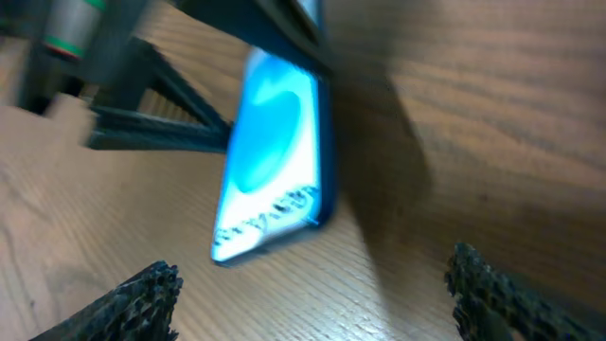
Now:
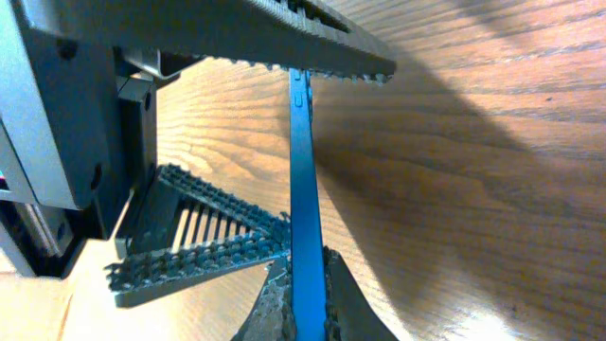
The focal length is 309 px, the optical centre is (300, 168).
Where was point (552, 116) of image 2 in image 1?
[459, 88]
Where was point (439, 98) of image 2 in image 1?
[390, 59]
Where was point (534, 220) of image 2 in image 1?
[429, 154]
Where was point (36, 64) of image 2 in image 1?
moved
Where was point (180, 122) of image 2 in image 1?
hidden
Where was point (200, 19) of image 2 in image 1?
moved
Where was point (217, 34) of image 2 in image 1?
moved
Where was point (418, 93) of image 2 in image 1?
[375, 52]
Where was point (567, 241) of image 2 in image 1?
[444, 168]
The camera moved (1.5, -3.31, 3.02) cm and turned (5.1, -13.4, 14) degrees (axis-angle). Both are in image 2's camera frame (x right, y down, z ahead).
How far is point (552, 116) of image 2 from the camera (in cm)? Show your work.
Same point in image 1: (459, 88)
Lens distortion: small
Without the rotation = (459, 88) rotated by (-5.1, 13.4, -14) degrees = (532, 57)
Disparity in y = 57 - 116 = -59 px
Pixels from centre = 57 - 168 = -111 px
Depth = (focal length * move down - pixels from centre * move ahead) / disparity = (309 * (-3.31) - (-111) * 3.02) / (-59) = (-1022.79 - (-335.22)) / (-59) = -687.57 / (-59) = 11.7 cm
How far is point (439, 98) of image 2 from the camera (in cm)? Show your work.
Same point in image 1: (390, 59)
Lens distortion: small
Without the rotation = (390, 59) rotated by (-5.1, 13.4, -14) degrees = (442, 52)
Disparity in y = 52 - 98 = -46 px
Pixels from centre = 52 - 168 = -116 px
Depth = (focal length * move down - pixels from centre * move ahead) / disparity = (309 * (-3.31) - (-116) * 3.02) / (-46) = (-1022.79 - (-350.32)) / (-46) = -672.47 / (-46) = 14.6 cm
